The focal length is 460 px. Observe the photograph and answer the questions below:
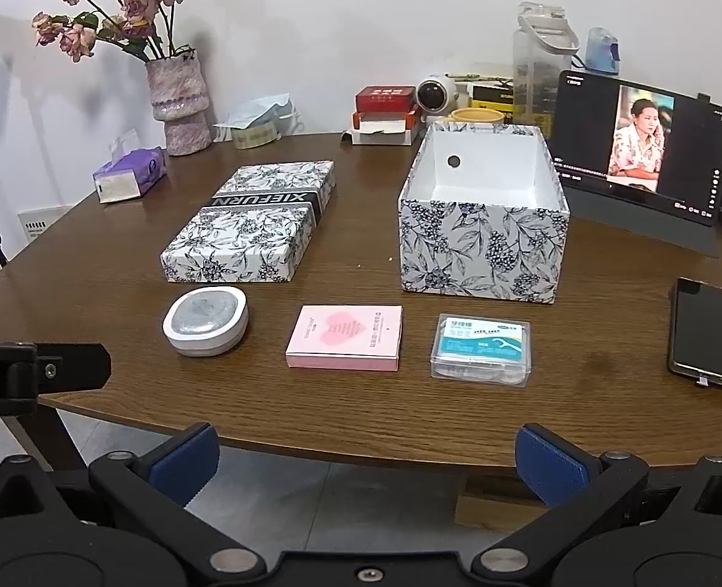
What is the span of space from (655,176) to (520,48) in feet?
1.036

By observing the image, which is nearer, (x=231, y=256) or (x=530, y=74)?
(x=231, y=256)

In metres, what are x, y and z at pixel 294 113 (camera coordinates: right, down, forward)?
(-0.147, -0.400, 0.963)

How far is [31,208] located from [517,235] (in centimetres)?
159.6

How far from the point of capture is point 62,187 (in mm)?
1221

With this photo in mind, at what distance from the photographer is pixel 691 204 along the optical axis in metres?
0.548

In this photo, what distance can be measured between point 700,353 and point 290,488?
0.972 m

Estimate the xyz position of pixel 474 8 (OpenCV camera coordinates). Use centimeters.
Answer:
(21.9, -56.1, 76.3)

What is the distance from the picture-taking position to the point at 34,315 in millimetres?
502

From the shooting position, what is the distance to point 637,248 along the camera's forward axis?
0.504 metres

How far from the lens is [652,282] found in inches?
17.53

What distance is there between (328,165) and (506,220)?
1.204ft

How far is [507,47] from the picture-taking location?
795 millimetres

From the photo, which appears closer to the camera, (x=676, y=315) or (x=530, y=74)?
(x=676, y=315)

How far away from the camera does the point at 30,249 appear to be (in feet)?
2.225

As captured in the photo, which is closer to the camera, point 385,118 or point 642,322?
point 642,322

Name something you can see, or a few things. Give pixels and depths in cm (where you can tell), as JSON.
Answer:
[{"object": "white round case", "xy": [206, 321], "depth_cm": 40.2}, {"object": "black phone", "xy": [703, 332], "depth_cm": 35.4}, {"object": "open floral box", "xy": [484, 220], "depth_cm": 39.6}, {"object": "clear floss-pick box", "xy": [480, 348]}, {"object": "pink card box", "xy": [345, 336], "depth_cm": 39.1}, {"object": "tablet", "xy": [641, 154], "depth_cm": 57.8}]

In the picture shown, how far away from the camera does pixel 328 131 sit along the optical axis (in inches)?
38.58
